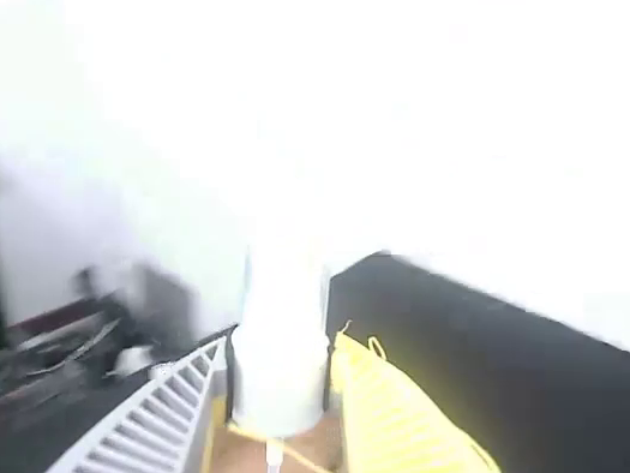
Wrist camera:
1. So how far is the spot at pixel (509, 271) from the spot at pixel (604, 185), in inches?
About 6.2 in
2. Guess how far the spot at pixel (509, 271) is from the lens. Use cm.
About 66.0 cm
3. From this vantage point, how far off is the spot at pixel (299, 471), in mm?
About 501 mm
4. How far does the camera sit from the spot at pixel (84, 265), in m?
About 1.652 m
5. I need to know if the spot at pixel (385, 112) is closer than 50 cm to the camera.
Nope
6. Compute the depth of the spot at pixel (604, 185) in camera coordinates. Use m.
About 0.542 m
